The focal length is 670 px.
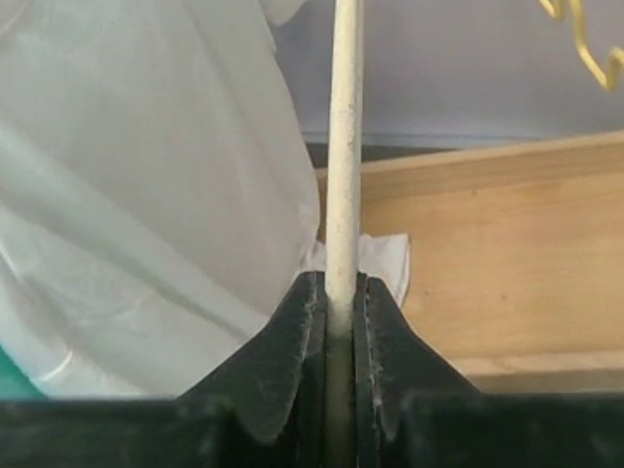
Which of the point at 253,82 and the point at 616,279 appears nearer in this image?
the point at 253,82

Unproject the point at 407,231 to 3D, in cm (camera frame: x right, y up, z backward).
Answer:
(10.0, 0.3, -69.6)

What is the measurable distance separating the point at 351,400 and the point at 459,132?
0.685 meters

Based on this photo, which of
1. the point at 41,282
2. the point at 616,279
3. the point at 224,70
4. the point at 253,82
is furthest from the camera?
the point at 616,279

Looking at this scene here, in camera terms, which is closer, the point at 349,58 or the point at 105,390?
the point at 349,58

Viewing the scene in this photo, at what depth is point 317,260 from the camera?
25.49 inches

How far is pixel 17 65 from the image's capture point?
0.275m

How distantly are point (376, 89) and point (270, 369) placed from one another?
26.72 inches

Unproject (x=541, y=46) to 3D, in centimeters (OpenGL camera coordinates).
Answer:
(21.8, 17.7, -61.8)

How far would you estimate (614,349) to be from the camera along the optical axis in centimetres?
56.3

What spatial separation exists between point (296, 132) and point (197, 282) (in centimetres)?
24.0

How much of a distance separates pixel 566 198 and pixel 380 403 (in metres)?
0.632

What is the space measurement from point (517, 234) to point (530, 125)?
139mm

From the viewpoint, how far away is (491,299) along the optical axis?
62.5 centimetres

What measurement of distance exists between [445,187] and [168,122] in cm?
37.9

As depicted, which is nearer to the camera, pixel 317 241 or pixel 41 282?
pixel 41 282

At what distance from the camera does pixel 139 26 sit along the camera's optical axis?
1.223ft

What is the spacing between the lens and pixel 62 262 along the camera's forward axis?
0.914 feet

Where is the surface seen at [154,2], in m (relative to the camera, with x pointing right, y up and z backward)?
(-0.091, 0.135, -0.390)

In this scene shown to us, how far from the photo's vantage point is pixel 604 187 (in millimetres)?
649

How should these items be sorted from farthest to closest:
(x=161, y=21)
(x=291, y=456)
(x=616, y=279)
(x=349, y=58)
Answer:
(x=616, y=279), (x=161, y=21), (x=349, y=58), (x=291, y=456)

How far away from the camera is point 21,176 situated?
26.6cm

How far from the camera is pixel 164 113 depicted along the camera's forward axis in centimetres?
38.9
